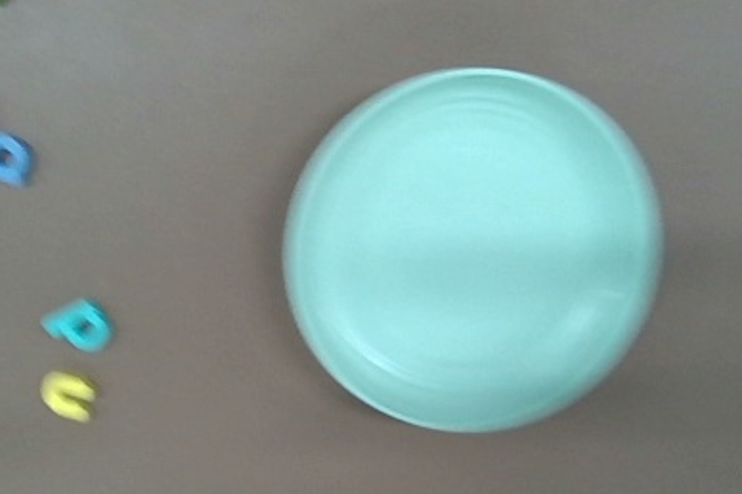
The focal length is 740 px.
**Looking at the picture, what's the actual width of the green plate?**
20.5 cm.

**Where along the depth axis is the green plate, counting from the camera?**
41.7 cm.

